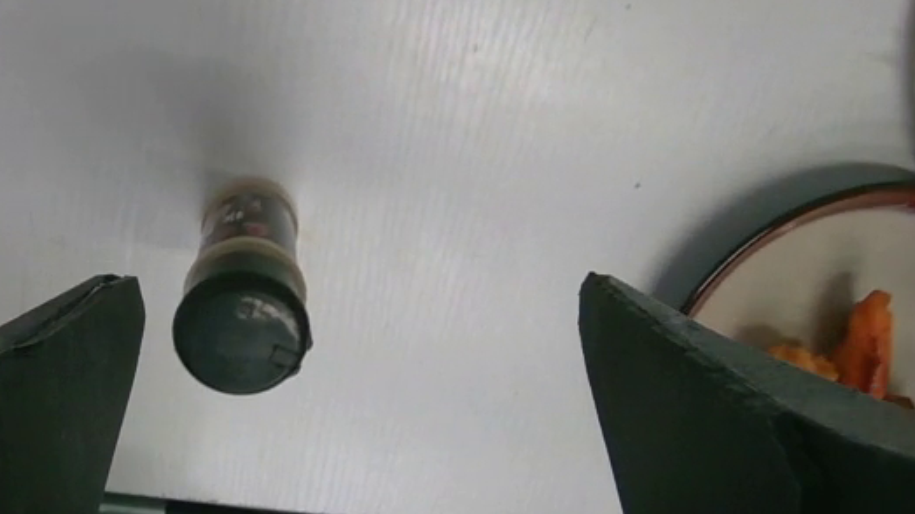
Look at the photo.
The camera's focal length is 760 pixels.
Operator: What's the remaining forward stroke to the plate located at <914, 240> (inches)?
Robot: 5.1 inches
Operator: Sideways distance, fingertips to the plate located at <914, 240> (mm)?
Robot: right by 257 millimeters
